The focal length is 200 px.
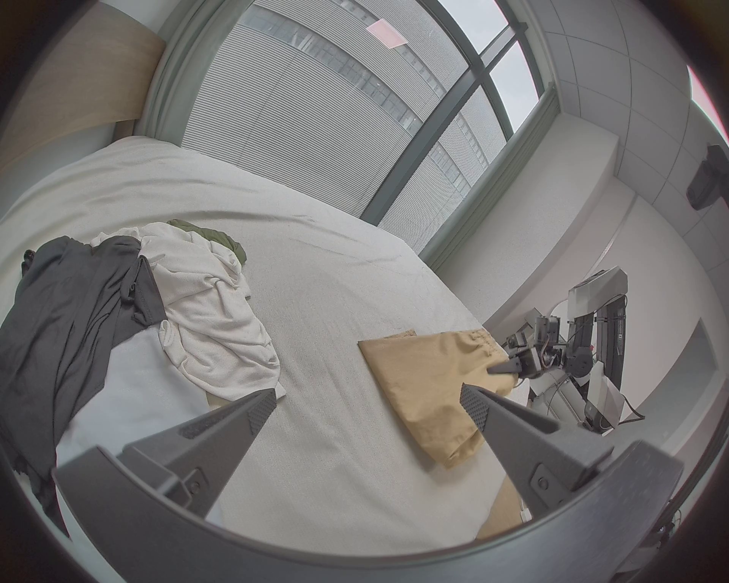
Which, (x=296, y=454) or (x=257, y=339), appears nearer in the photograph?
(x=296, y=454)

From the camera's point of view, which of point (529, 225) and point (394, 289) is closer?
point (394, 289)

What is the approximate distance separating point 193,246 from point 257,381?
215 mm

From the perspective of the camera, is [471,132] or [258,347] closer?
[258,347]

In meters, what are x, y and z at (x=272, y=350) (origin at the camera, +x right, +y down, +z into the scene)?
(-0.126, 0.081, 0.249)

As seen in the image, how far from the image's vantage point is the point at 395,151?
1273mm

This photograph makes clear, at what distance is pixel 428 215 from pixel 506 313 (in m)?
1.509

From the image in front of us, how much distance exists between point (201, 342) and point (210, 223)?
1.048 ft

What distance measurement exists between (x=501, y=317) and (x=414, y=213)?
1609 mm

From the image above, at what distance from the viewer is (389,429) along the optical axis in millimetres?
261

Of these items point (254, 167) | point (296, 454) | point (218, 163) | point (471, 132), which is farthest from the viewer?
point (471, 132)

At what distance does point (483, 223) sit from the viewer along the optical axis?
73.01 inches

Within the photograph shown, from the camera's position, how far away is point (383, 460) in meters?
0.215

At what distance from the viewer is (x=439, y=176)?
4.797 ft

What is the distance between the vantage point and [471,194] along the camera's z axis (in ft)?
5.225

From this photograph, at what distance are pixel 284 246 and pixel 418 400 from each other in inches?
17.79

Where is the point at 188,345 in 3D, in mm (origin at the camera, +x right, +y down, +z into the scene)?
(-190, 58, 164)

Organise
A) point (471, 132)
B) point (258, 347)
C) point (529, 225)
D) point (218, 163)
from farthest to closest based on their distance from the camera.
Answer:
point (529, 225), point (471, 132), point (218, 163), point (258, 347)

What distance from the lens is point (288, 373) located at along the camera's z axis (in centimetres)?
24.8

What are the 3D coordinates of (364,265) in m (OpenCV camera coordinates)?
(0.001, -0.089, 0.681)

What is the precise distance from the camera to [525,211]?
5.104 ft

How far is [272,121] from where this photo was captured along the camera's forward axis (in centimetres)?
81.5

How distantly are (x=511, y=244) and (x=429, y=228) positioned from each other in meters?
0.863
